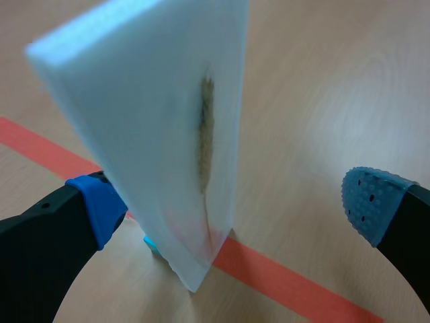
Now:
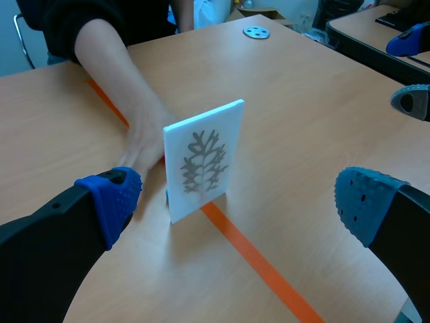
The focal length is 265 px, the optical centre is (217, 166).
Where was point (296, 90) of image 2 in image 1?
out of view
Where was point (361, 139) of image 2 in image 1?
[390, 27]
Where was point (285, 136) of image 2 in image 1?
[280, 58]
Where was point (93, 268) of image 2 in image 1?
out of view
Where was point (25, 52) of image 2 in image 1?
out of view
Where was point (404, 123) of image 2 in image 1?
out of view
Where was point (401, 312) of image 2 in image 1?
out of view
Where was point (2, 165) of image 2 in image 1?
out of view
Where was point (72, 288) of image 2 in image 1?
on the gripper
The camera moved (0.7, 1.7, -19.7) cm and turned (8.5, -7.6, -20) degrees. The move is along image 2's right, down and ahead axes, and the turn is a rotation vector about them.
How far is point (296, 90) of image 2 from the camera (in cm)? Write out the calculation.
In image 1: out of view, so can't triangulate
Depth by eye ≈ 56.2 cm
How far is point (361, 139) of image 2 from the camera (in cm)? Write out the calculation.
In image 1: (390, 27)
Lens distortion: small
Corrected for the turn = (390, 27) rotated by (-8.5, 7.6, 20) degrees = (468, 137)
Shift in x = 468 - 361 = 107 px
Pixels from centre = 468 - 217 = 251 px
Depth = (focal length × move right - pixels from centre × move ahead) / shift = (265 × 0.7 - 251 × (-19.7)) / 107 = (185.5 - (-4944.7)) / 107 = 5130.2 / 107 = 47.9 cm
